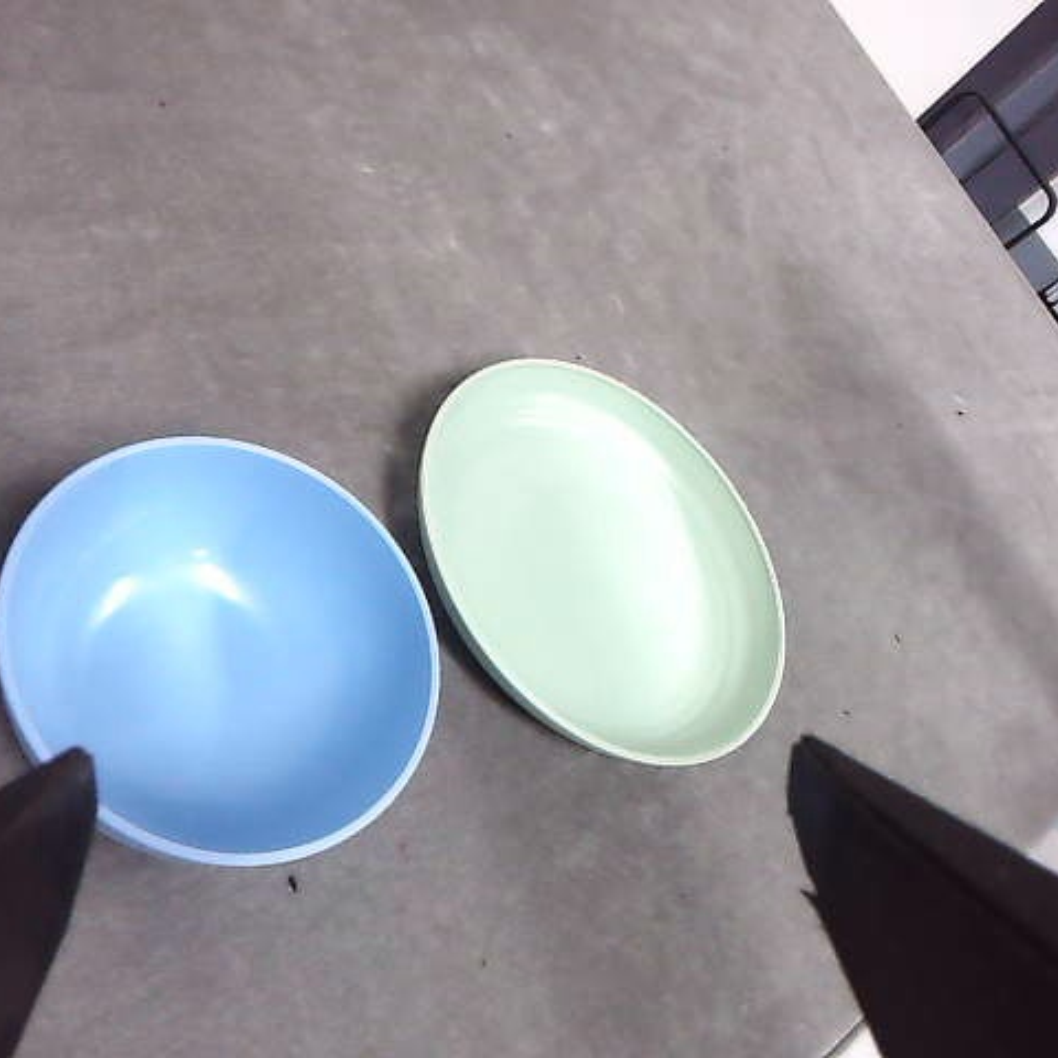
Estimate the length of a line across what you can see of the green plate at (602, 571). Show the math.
Actual size ≈ 19.6 cm
Opposite edges: (475, 376), (726, 752)
Size in pixels = √((726 - 475)² + (752 - 376)²) = 452 px
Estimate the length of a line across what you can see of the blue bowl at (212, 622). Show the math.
Actual size ≈ 13.4 cm
Opposite edges: (54, 492), (381, 810)
Size in pixels = √((381 - 54)² + (810 - 492)²) = 456 px
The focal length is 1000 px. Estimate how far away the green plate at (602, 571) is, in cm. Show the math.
Distance from the camera = focal length · actual size / size in pixels = 1000 · 19.6 / 452 = 43.4 cm
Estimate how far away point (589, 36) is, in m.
0.719
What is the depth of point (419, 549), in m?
0.420
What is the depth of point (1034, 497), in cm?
73.6
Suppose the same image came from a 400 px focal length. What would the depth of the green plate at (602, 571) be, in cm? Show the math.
Distance from the camera = focal length · actual size / size in pixels = 400 · 19.6 / 452 = 17.3 cm
